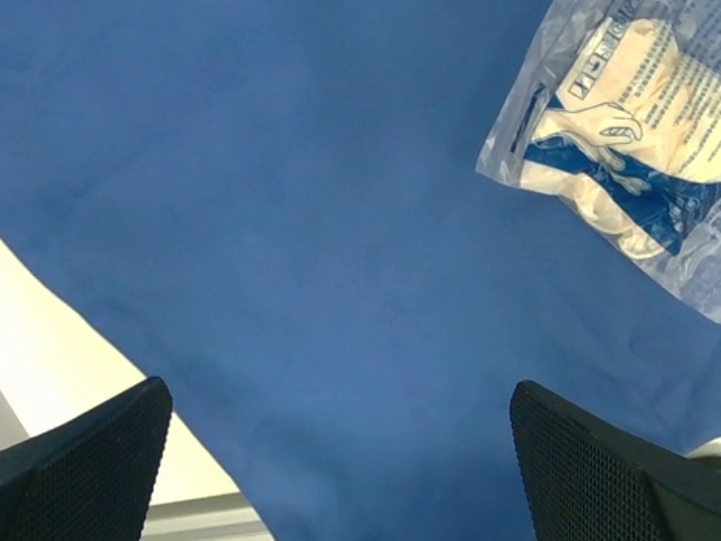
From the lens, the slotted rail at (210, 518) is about 34 centimetres away.
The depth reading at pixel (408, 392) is 28 centimetres.
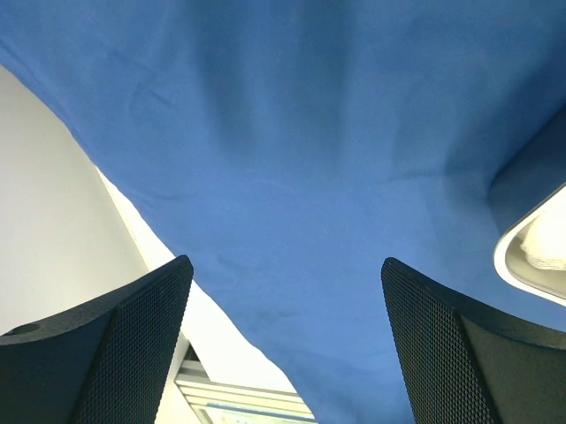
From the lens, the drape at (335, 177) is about 19 centimetres away.
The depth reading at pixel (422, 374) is 10 centimetres.
